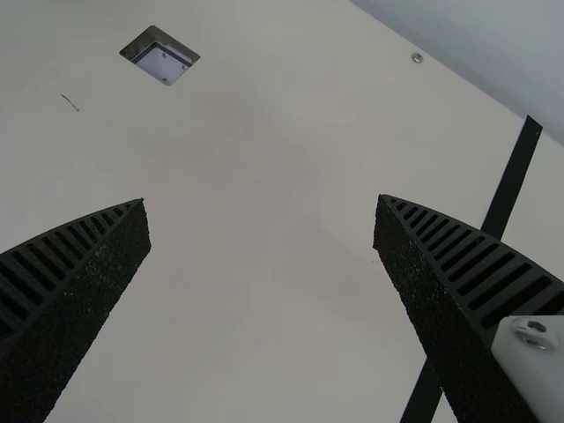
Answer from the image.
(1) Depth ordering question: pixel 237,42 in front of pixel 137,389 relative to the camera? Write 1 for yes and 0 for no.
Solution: 0
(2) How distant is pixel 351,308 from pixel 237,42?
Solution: around 0.302 metres
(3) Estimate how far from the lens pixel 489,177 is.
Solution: around 0.392 metres
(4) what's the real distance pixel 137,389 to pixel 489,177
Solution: around 0.408 metres
